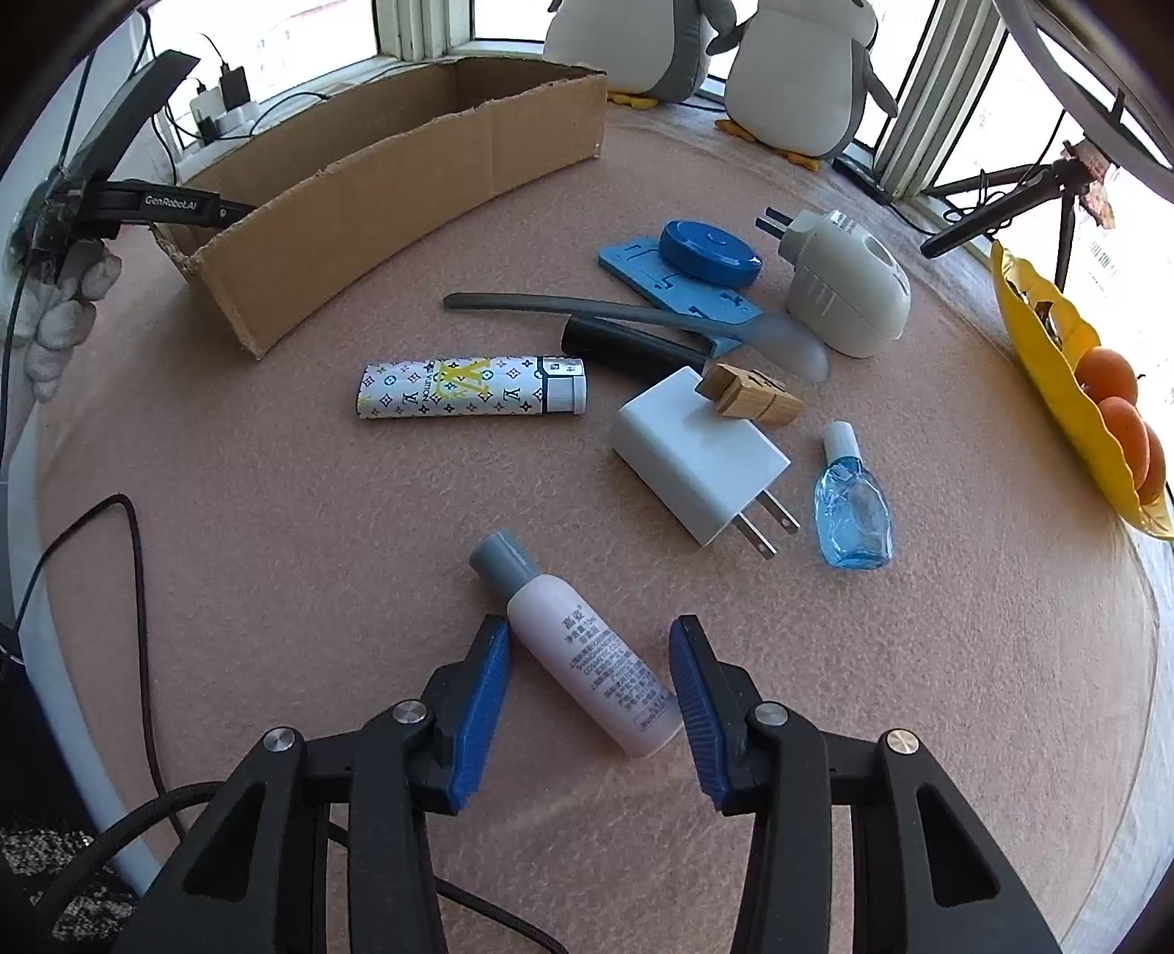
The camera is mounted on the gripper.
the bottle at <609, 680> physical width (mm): 19
